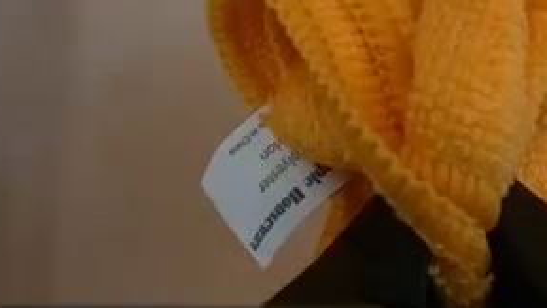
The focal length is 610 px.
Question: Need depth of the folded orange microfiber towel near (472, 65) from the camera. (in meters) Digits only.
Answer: 0.07

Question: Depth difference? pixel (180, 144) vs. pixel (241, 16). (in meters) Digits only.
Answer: 0.07

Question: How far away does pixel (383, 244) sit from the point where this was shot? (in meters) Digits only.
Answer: 0.07

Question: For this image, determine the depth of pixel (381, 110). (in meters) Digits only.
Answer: 0.07

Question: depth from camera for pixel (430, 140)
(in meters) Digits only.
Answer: 0.07

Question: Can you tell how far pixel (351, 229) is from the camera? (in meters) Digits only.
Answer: 0.08

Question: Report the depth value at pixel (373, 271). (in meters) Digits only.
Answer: 0.07

